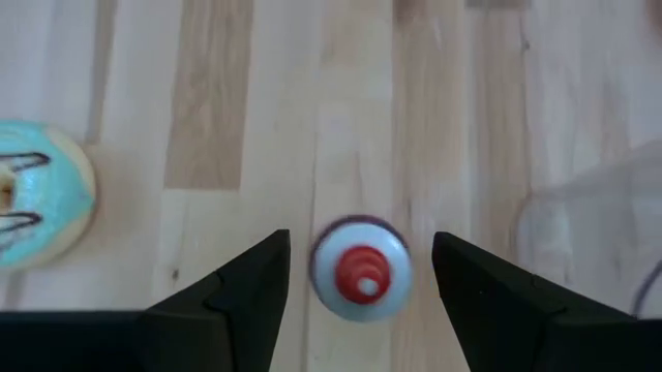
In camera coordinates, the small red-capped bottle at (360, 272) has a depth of 8.5 cm.
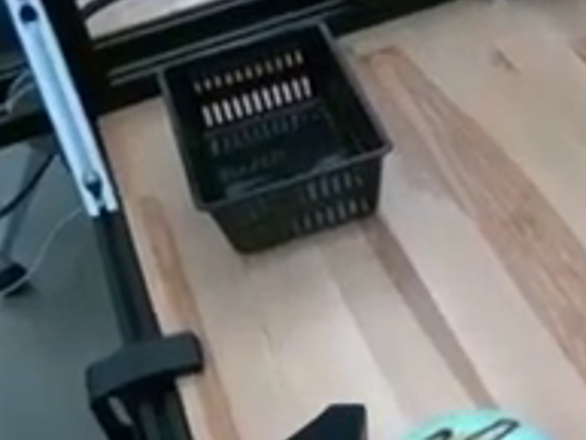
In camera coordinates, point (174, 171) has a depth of 67.1 cm.
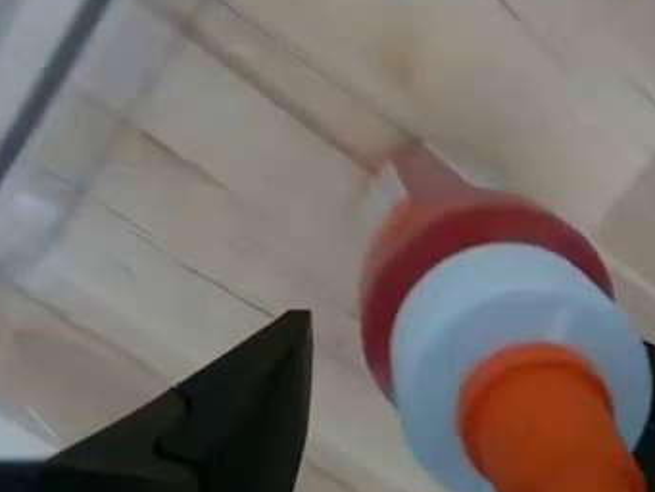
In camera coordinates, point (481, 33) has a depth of 14.6 cm.
